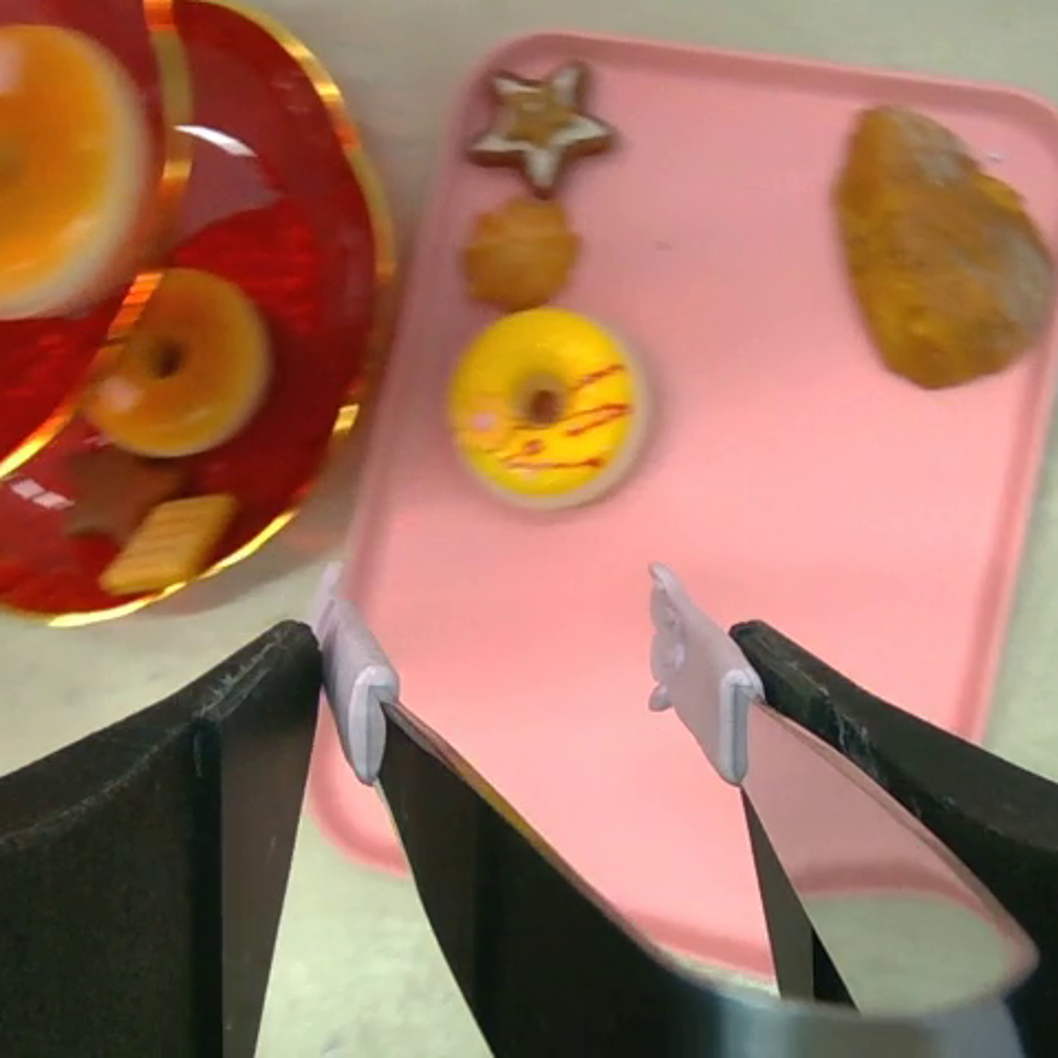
Which side of the photo is the pink tray near [827, 494] not on, right or left?
Answer:
Left.
Which way should the pink tray near [827, 494] slide to get farther from the centre of the photo, left or right?
Answer:
Right.
